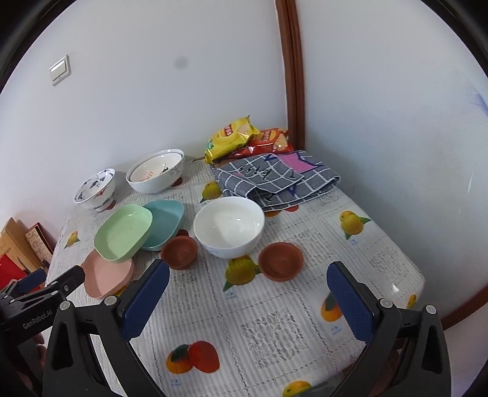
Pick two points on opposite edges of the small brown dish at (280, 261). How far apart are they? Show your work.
True size ≈ 7.1 cm
Edges: (258, 262), (303, 262)
Size in pixels = 303 - 258 = 45 px
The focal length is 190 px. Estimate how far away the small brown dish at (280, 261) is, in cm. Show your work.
Distance from the camera = focal length × true size / size in pixels = 190 × 7.1 / 45 = 30.0 cm
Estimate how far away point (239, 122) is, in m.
0.54
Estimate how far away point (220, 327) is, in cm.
23.6
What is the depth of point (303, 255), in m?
0.32
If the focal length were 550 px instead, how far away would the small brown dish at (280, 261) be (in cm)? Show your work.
Distance from the camera = focal length × true size / size in pixels = 550 × 7.1 / 45 = 86.8 cm
